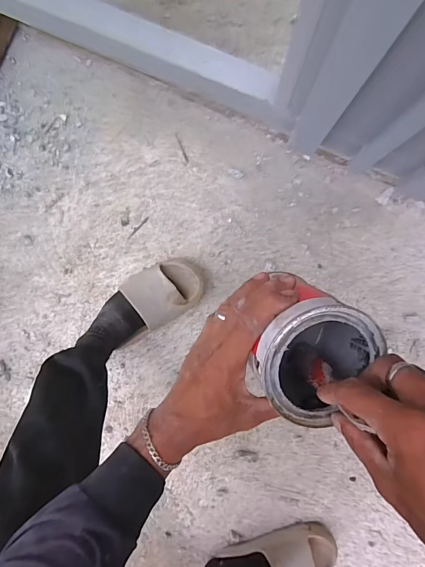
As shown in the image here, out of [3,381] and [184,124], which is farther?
[3,381]

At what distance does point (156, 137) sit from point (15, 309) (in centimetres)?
50.5

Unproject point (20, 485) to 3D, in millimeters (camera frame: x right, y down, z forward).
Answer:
(-204, 215, 372)

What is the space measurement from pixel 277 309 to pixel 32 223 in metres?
0.683

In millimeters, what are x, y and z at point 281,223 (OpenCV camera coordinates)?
(146, -125, 736)

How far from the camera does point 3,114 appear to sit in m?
0.750

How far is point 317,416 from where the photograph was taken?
0.291 meters

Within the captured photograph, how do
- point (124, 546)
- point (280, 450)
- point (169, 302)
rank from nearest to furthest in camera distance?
1. point (124, 546)
2. point (169, 302)
3. point (280, 450)

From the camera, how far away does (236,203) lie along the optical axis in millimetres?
737

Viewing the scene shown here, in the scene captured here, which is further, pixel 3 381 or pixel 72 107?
pixel 3 381

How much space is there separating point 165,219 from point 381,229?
453 mm

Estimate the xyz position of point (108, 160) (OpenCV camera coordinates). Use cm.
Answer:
(-22.3, -26.2, 74.6)

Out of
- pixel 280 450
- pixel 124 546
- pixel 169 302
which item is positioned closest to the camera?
pixel 124 546

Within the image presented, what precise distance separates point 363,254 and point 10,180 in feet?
2.547

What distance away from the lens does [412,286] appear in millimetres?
726

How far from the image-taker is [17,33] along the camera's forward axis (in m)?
0.727

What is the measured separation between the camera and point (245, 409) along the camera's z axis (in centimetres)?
31.0

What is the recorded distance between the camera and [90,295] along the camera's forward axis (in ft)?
2.560

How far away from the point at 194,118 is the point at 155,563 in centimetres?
104.5

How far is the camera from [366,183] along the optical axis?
722 mm

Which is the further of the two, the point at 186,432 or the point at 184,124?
the point at 184,124

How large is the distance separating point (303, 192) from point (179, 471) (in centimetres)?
69.8

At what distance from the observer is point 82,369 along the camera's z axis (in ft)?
1.815
